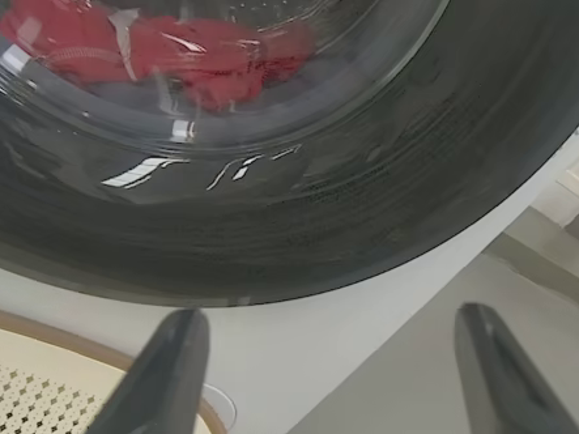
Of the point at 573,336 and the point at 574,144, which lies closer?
the point at 574,144

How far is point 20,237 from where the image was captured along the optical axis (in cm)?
39.8

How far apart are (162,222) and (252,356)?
0.171 m

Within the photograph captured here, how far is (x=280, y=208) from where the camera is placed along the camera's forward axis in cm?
40.3

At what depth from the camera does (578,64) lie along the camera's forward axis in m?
0.335

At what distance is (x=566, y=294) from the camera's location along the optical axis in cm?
162.5

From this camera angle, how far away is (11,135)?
382 mm

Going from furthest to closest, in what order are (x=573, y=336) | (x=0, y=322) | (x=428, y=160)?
(x=573, y=336)
(x=0, y=322)
(x=428, y=160)

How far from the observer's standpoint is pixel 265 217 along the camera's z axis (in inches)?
15.92

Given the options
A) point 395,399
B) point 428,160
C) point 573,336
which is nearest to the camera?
point 428,160

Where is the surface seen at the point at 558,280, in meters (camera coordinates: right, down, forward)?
(0.705, 0.168, 1.601)

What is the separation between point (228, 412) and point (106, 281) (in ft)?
0.693

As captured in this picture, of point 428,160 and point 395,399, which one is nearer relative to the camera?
point 428,160

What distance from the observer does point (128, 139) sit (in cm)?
41.4

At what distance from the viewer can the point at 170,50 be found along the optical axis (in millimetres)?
445

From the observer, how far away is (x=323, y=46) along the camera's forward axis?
16.88 inches

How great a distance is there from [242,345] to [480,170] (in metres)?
0.246

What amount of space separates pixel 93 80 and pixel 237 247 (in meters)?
0.143

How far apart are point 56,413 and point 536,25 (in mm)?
458

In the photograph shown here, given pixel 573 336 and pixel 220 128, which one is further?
pixel 573 336

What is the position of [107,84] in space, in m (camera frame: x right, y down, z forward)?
(-0.117, -0.085, 0.430)

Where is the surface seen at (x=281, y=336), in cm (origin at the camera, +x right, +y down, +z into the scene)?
(-0.5, 9.9, 51.1)

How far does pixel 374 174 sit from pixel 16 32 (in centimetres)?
23.0
